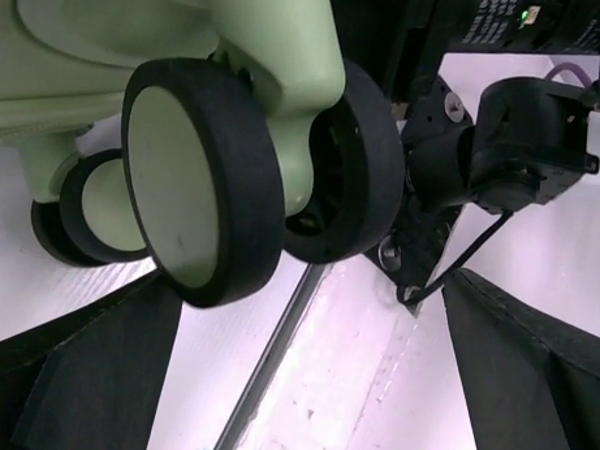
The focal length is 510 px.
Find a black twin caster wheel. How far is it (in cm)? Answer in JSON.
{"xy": [199, 154], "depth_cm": 9.6}
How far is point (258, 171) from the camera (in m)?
0.096
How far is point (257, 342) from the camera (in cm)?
33.9
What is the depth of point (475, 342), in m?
0.120
